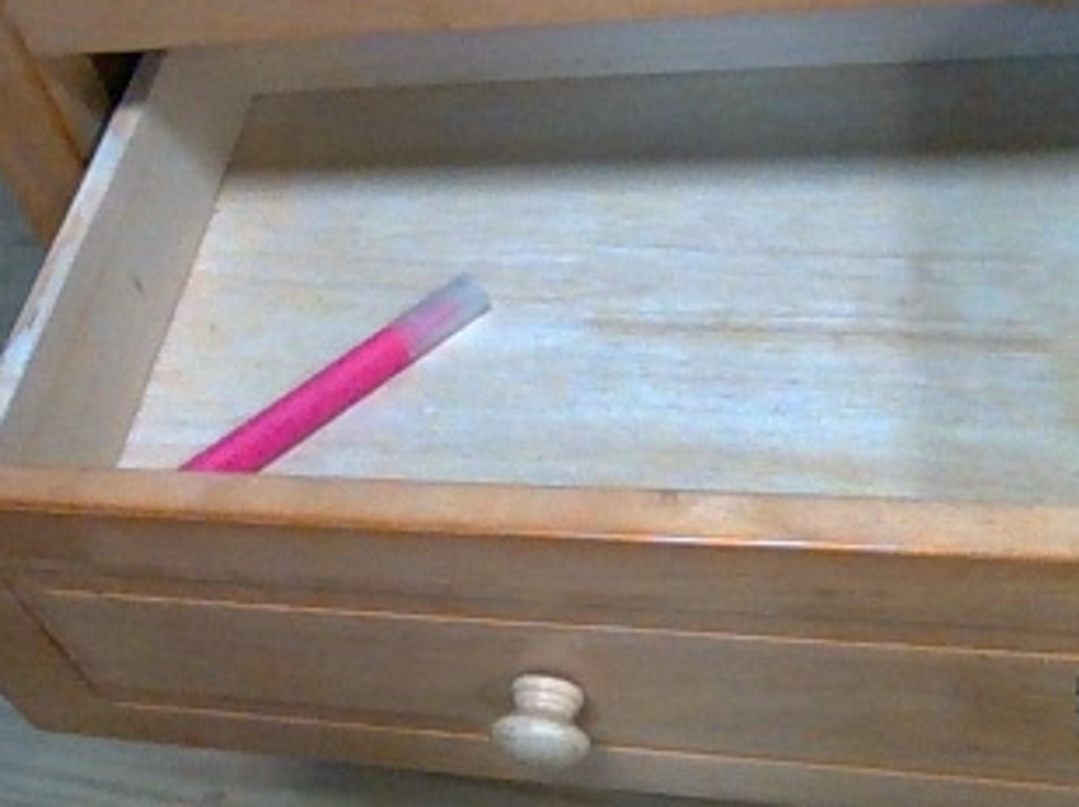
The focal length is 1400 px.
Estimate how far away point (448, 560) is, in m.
0.314
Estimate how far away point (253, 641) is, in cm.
36.8
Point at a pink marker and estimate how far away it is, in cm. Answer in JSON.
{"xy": [354, 375], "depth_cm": 46.5}
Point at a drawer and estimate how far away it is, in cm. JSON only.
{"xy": [874, 386], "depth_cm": 42.6}
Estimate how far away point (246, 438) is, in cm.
46.1
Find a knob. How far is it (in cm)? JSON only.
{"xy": [539, 735], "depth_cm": 34.0}
